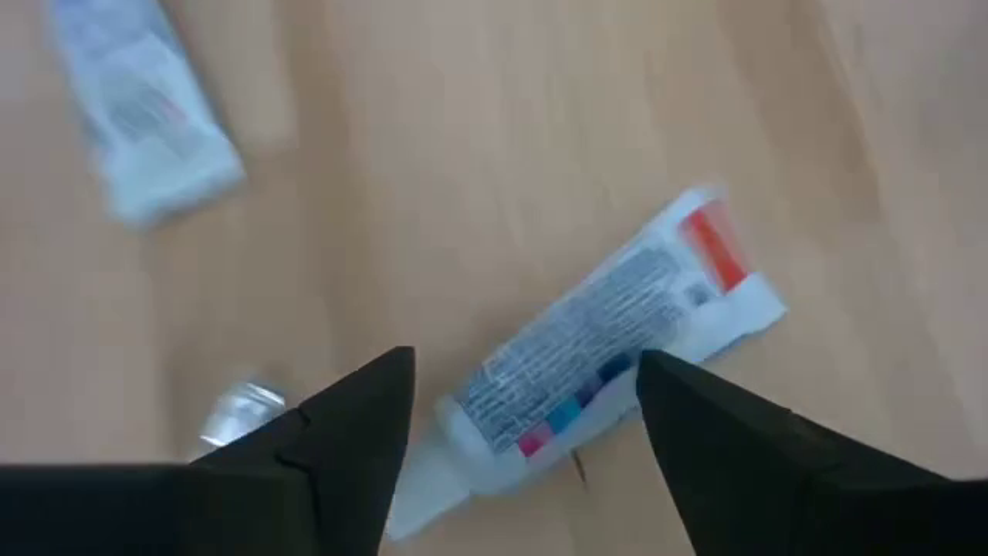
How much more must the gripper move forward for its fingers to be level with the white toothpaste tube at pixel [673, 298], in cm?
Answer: 1.0 centimetres
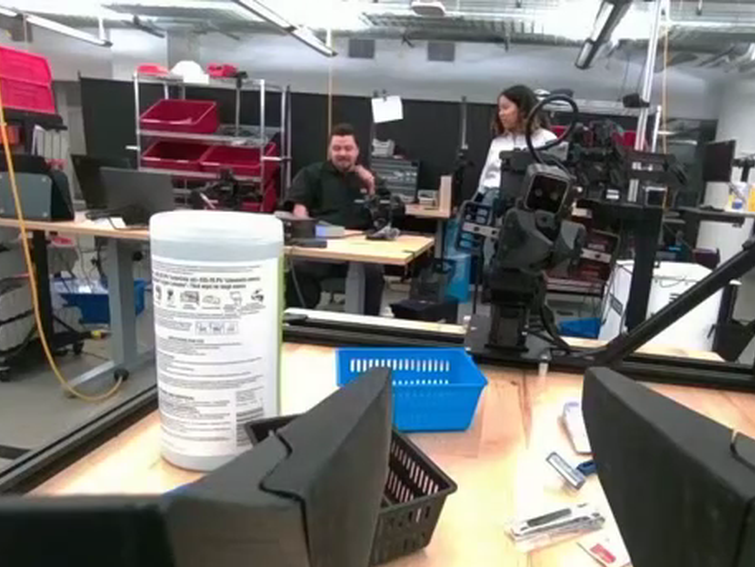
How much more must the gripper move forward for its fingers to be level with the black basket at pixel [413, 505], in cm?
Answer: 18.4 centimetres
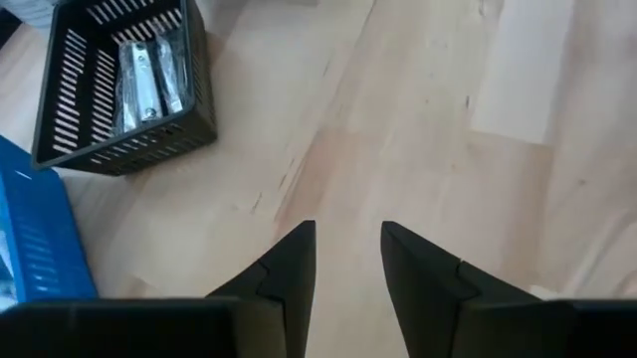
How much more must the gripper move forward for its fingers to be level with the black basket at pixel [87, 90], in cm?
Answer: 15.9 centimetres
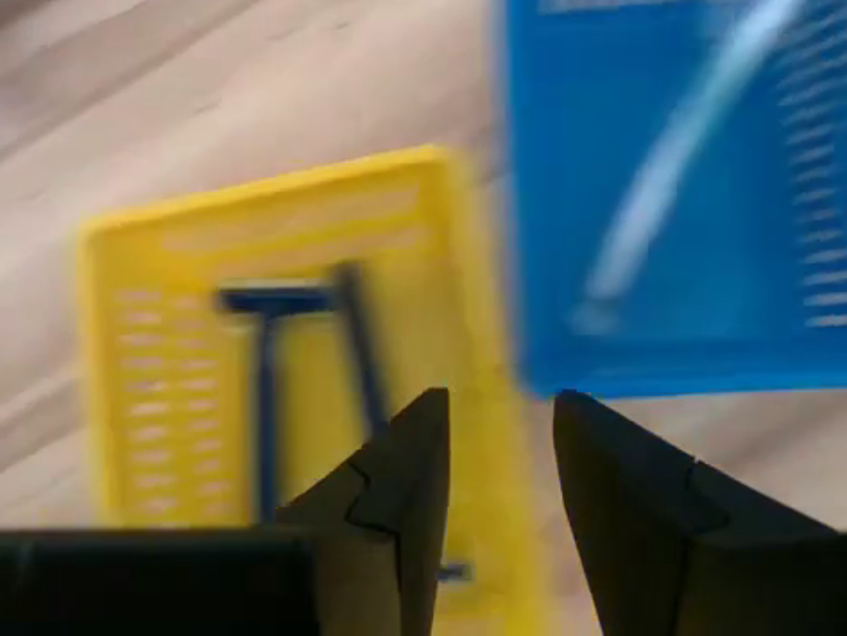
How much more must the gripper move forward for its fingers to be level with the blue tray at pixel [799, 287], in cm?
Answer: 9.2 centimetres
